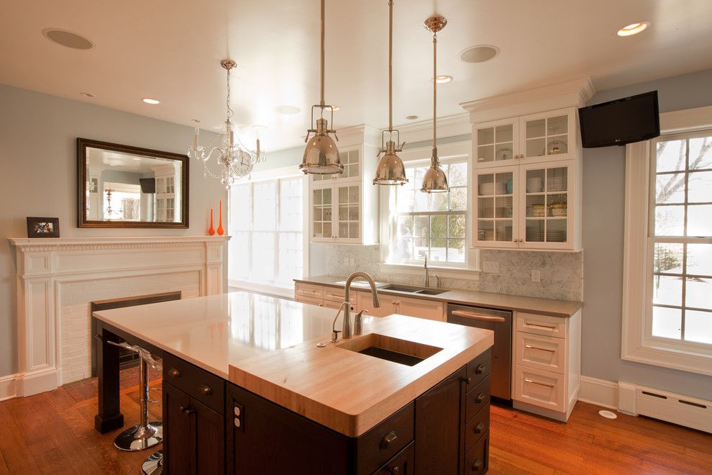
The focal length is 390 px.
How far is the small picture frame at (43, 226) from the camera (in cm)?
342.6
